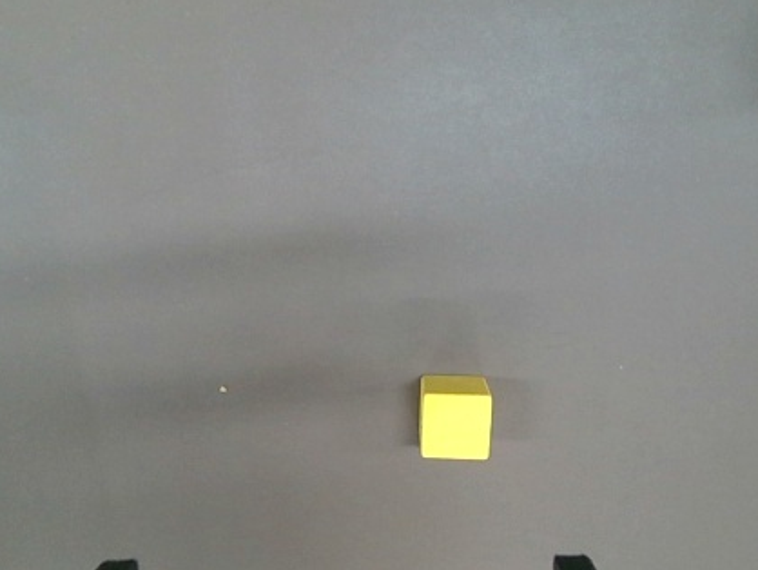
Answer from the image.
the yellow block grasp width ... 5.1 cm
sensor-to-yellow block distance ... 50.9 cm
